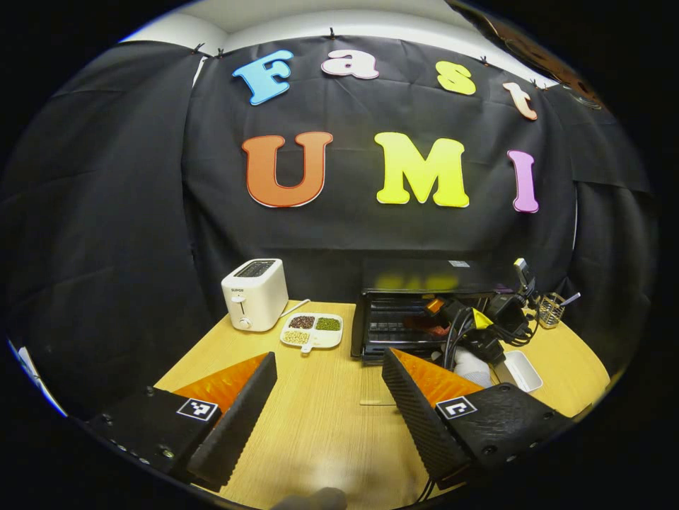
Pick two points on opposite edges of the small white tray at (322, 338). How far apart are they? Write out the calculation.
Real size: about 14.7 cm
Edge pixels: (281, 332), (342, 334)
Size in pixels = sqrt((342 - 281)^2 + (334 - 332)^2) = 61 px
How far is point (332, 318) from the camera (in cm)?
57.7
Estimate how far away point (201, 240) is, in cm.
72.7
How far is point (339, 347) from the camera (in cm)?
48.2
